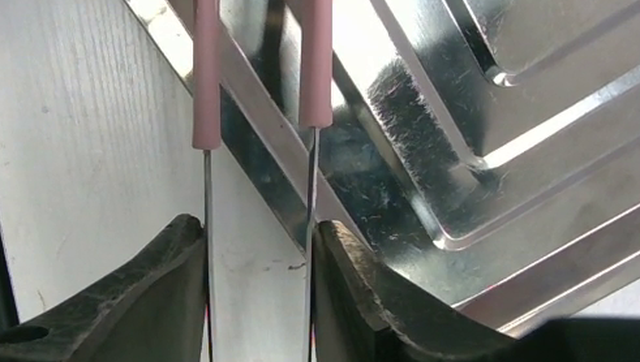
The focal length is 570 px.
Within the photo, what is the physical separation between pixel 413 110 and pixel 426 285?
0.069 metres

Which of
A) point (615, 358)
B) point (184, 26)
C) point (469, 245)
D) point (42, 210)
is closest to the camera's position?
point (615, 358)

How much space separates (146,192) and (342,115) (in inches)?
2.91

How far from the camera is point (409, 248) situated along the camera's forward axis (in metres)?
0.215

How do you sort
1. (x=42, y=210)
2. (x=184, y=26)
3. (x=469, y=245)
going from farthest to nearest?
(x=469, y=245)
(x=42, y=210)
(x=184, y=26)

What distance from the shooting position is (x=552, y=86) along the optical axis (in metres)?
0.201

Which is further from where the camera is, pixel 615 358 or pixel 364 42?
pixel 364 42

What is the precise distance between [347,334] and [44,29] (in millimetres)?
153

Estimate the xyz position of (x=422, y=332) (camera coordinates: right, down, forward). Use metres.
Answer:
(0.013, 0.020, 0.076)

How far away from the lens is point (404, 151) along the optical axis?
0.664 feet

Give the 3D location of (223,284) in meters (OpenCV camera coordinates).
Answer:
(-0.037, 0.039, 0.213)

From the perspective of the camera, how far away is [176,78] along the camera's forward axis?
0.609 feet

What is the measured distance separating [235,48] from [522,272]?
136mm

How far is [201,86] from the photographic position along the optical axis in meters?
0.135

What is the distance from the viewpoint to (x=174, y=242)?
116 millimetres

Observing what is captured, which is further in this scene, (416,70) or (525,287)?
(525,287)

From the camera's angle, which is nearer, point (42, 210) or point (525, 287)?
point (42, 210)

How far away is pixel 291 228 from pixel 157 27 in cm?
8.1

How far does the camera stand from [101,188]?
0.640 ft

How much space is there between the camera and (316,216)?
203 millimetres

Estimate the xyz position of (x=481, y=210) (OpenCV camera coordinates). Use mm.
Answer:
(59, 10, 213)

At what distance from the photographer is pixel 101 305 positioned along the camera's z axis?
3.29 inches
